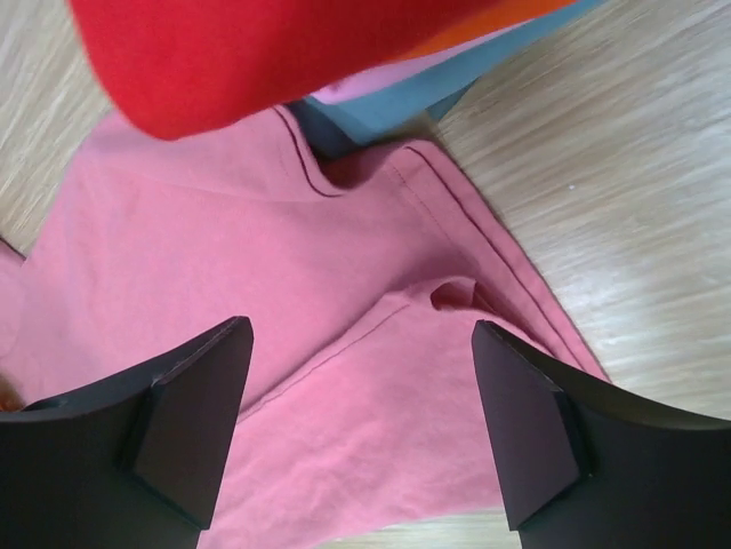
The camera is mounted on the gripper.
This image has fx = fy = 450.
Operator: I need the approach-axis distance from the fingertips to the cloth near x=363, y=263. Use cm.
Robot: 8.3 centimetres
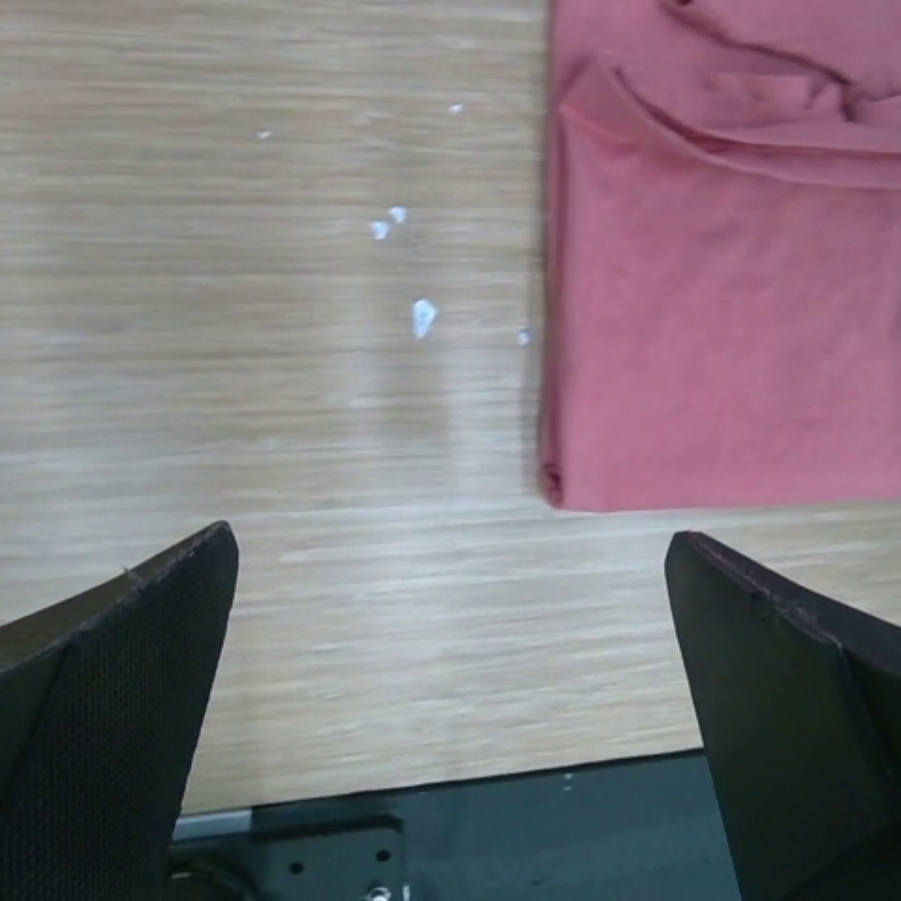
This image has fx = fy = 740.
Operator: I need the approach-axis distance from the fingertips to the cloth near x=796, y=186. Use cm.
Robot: 23.0 centimetres
